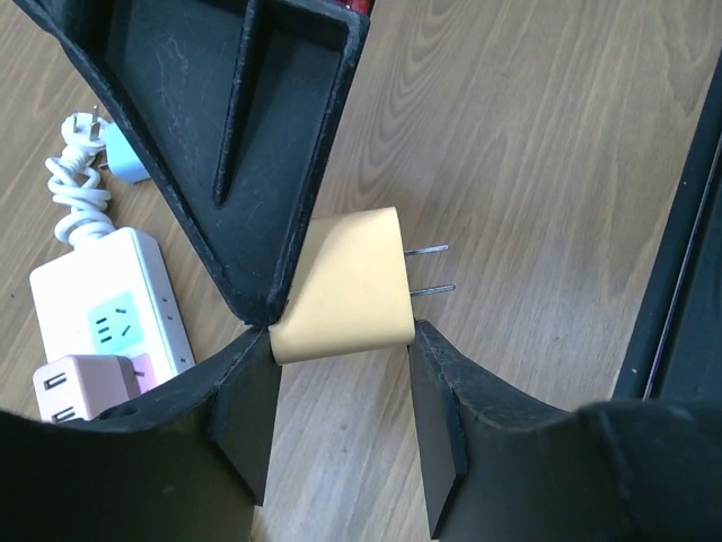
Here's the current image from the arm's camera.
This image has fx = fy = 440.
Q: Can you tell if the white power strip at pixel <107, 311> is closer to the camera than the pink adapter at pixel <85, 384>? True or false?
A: False.
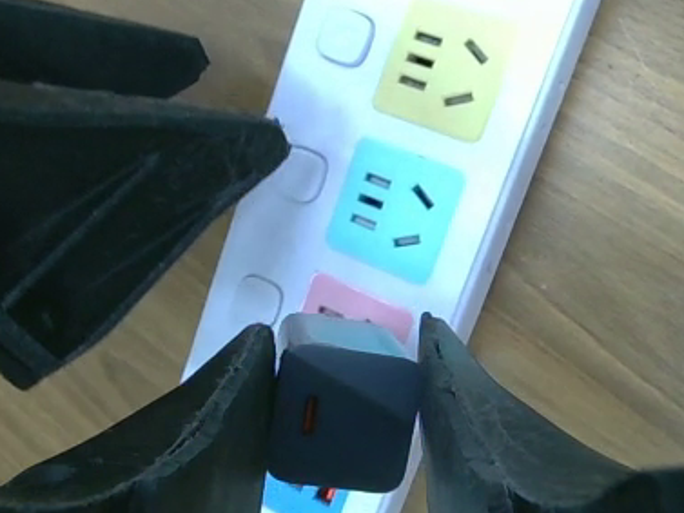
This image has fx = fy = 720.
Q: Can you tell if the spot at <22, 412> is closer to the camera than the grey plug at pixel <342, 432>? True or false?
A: False.
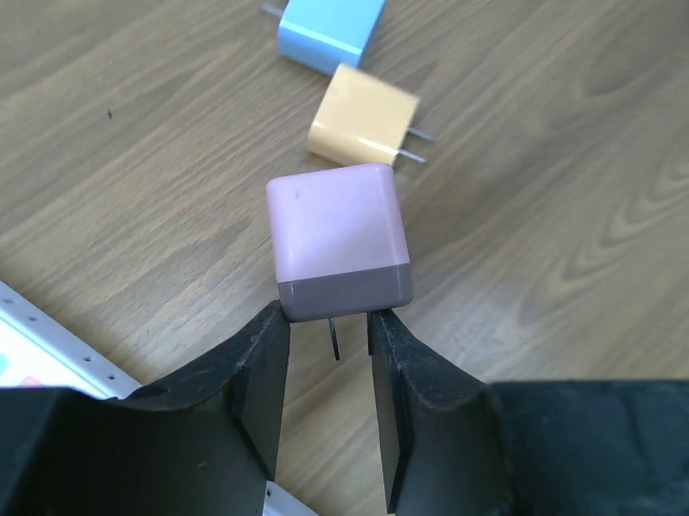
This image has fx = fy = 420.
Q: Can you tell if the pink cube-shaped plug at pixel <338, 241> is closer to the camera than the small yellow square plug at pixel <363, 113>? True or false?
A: True.
